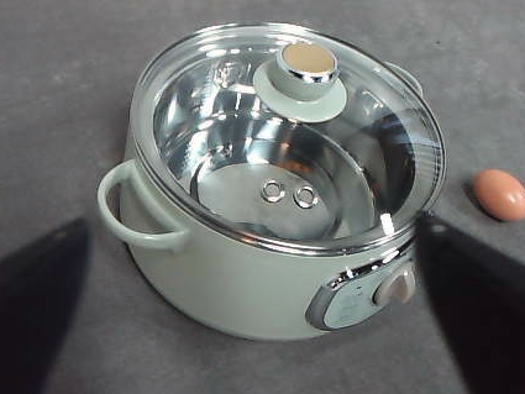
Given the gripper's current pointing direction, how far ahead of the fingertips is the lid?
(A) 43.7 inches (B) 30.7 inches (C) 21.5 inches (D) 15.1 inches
D
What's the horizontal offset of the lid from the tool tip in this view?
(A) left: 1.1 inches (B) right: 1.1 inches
B
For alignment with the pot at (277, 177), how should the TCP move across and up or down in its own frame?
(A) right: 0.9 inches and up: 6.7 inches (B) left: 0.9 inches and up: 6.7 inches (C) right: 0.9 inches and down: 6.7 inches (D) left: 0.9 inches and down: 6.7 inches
C
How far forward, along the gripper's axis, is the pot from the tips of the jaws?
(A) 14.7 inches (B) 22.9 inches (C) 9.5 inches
A
